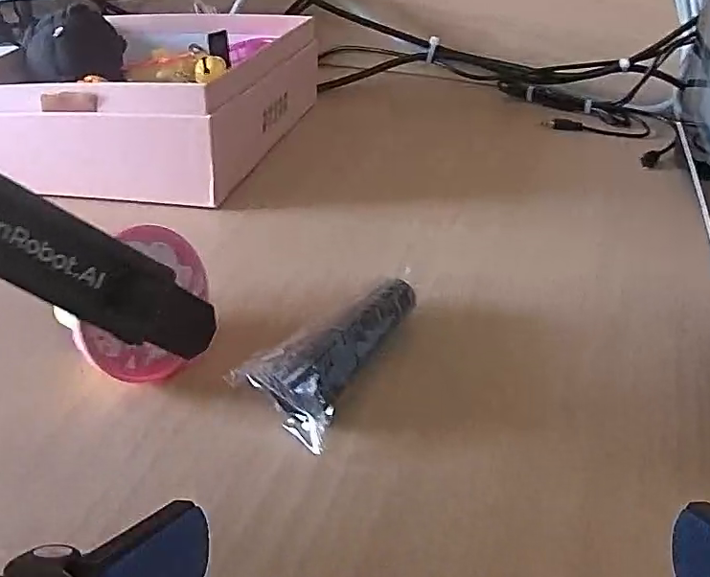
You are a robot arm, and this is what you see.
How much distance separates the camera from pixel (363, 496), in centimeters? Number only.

21.4

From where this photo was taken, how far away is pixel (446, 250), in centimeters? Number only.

34.4

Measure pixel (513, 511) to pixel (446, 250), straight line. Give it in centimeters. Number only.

16.1

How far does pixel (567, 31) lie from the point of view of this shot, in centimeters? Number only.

54.3

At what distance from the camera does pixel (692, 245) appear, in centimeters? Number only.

35.9

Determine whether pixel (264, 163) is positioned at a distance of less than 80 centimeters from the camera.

yes

